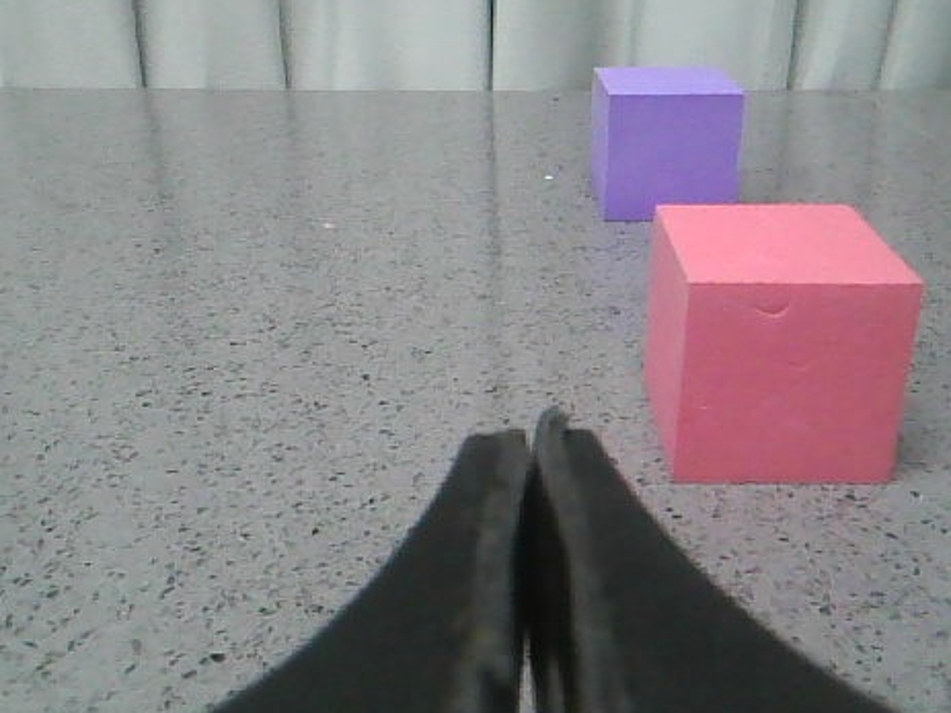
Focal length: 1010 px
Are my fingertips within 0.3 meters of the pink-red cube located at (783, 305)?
yes
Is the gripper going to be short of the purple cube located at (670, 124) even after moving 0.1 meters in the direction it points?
yes
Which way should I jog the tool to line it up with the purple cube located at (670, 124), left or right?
right
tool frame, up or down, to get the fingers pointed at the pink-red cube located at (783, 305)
down
